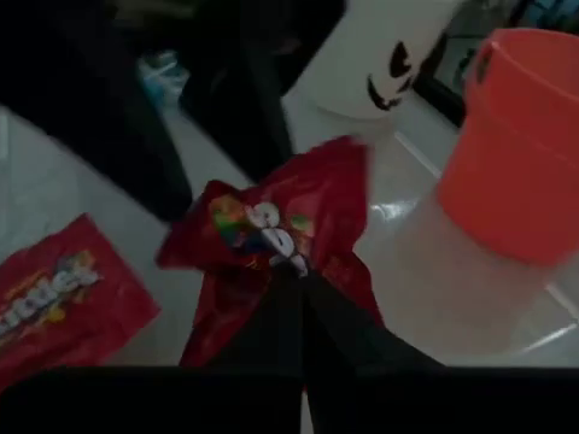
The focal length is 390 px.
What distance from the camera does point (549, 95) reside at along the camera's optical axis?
0.709ft

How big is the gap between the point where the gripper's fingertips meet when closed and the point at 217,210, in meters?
0.032

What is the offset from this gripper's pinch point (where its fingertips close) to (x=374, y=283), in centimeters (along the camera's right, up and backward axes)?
(5.0, -2.3, -14.0)

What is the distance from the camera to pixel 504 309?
260 millimetres

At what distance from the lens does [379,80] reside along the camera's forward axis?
13.94 inches

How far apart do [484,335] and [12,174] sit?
315mm

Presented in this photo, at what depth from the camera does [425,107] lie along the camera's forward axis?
444 millimetres

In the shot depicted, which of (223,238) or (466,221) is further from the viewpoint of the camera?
(466,221)

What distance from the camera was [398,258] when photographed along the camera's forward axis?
270 mm

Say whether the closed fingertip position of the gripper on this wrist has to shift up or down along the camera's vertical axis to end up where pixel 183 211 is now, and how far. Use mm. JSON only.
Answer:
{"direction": "up", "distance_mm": 21}

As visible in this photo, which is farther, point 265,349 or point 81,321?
point 81,321

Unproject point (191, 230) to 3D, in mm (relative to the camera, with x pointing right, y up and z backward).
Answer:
(-28, -4, -110)

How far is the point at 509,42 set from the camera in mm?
288

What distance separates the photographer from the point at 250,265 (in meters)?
0.108

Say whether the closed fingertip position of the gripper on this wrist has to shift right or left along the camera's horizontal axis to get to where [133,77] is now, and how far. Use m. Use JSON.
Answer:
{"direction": "left", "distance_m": 0.041}

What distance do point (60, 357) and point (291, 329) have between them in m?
0.120

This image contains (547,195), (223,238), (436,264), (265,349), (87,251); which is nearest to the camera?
(265,349)

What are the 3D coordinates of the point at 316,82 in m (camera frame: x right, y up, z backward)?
(0.025, 0.128, -0.376)

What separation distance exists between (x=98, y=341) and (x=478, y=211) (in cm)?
25.3

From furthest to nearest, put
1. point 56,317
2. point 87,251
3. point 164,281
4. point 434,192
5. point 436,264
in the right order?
point 434,192, point 436,264, point 164,281, point 87,251, point 56,317

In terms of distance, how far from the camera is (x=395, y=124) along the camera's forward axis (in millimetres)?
401

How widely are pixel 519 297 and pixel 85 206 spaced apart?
0.290m

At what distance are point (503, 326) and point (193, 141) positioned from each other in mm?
253

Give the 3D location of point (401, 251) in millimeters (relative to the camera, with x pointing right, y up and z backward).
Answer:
(76, -24, -276)

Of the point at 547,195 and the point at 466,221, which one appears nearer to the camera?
the point at 547,195

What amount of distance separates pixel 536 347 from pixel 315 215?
0.207m

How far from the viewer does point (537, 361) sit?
0.236 metres
